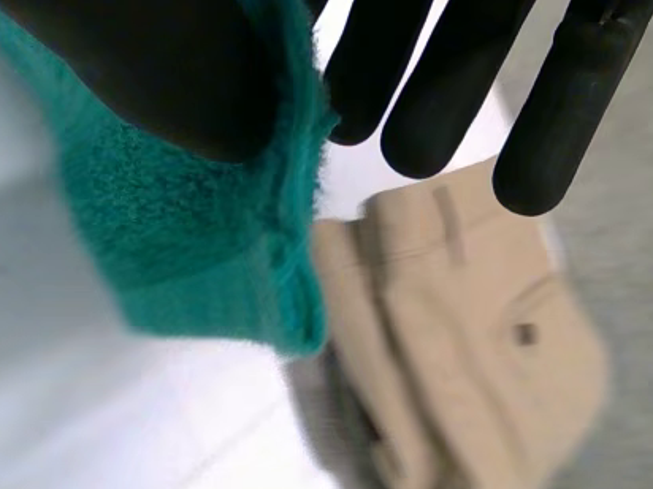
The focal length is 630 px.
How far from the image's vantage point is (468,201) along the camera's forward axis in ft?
1.255

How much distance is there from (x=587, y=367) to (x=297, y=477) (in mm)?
230

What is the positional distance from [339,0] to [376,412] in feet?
1.111

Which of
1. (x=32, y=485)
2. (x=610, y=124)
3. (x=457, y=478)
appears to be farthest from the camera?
(x=610, y=124)

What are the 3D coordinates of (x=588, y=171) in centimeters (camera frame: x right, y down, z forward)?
(29.9, -8.3, 69.9)

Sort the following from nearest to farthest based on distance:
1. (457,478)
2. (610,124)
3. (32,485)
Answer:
1. (32,485)
2. (457,478)
3. (610,124)

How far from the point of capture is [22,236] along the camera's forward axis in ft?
0.952

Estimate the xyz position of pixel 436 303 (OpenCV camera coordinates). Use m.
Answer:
(0.060, 0.031, 0.340)

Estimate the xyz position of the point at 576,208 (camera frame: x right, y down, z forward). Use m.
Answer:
(0.293, -0.043, 0.724)

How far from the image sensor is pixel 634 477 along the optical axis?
805 millimetres

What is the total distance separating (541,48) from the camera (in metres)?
0.679

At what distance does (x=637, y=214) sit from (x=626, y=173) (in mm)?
49

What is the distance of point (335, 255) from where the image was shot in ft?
1.175

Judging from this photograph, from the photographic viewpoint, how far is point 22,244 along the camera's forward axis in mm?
290

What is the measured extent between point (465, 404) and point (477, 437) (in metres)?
0.018

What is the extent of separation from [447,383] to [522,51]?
48.8 cm

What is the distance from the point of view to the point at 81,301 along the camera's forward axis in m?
0.305

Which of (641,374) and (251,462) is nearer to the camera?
(251,462)

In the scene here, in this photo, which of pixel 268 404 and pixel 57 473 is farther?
pixel 268 404

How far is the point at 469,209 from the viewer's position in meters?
0.380

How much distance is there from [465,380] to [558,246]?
1.514 ft

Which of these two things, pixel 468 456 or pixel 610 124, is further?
pixel 610 124

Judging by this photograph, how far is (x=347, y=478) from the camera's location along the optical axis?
1.299 feet
